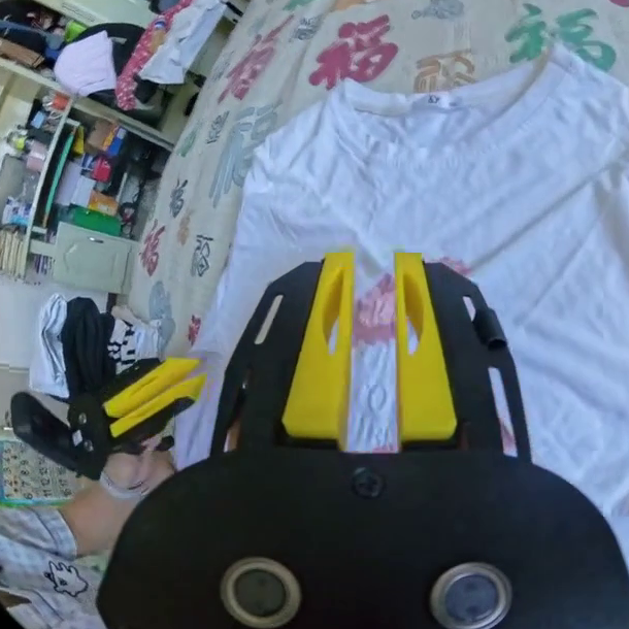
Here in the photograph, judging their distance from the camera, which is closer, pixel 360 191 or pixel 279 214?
pixel 360 191

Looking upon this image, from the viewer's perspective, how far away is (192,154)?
519 millimetres

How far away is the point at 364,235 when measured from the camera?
0.233 meters

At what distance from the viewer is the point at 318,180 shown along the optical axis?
0.274 metres

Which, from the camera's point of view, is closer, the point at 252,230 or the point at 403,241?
the point at 403,241

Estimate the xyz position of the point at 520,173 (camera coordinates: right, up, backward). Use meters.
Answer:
(0.140, 0.093, -0.150)

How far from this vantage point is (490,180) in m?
0.164

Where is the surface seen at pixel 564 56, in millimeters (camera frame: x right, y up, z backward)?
(194, 201, -110)

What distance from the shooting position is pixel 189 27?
2.530 feet

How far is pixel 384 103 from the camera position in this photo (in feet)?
0.745

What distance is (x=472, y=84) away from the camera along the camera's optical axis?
0.551 ft

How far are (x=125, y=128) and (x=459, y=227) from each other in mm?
2528

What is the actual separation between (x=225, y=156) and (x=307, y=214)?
246mm

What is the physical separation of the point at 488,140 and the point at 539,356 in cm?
16.0

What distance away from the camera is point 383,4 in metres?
0.238

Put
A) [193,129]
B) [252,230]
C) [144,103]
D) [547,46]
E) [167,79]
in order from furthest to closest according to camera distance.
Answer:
[144,103], [167,79], [193,129], [252,230], [547,46]

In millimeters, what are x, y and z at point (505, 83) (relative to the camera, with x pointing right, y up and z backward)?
(149, 183, -149)

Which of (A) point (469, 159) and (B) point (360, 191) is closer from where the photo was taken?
(A) point (469, 159)

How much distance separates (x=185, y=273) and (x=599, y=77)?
1.828ft

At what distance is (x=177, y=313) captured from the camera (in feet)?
1.484

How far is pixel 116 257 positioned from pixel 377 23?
2453 mm

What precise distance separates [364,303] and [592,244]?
0.560 feet

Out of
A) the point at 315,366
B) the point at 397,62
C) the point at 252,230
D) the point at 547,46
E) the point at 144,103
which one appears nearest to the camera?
the point at 315,366
